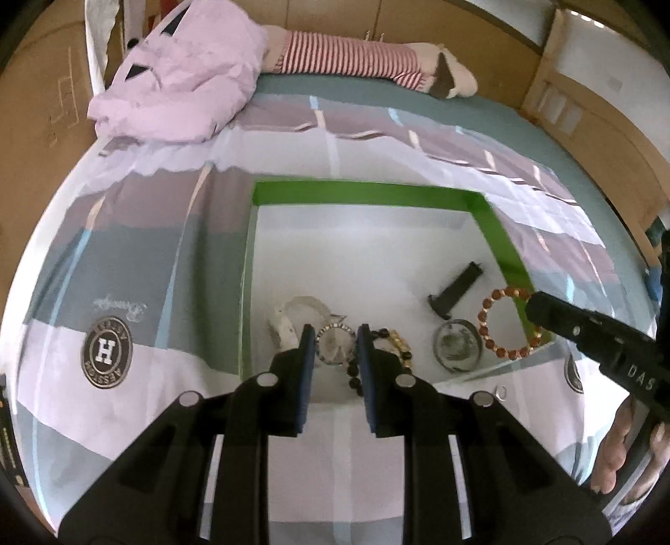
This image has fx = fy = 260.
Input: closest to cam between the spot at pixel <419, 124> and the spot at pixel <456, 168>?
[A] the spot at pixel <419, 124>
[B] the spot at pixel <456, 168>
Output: B
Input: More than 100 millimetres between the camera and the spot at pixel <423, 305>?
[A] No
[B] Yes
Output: B
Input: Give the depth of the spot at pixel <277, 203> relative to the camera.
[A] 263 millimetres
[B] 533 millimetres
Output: A
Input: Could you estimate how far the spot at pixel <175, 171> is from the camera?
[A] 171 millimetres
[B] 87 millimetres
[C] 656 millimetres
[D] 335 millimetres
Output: D
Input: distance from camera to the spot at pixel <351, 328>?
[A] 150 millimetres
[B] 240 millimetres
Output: B
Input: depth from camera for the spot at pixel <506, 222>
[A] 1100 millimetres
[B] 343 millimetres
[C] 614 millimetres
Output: B
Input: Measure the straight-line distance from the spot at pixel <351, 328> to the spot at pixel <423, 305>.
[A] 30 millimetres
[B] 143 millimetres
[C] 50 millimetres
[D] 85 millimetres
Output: D
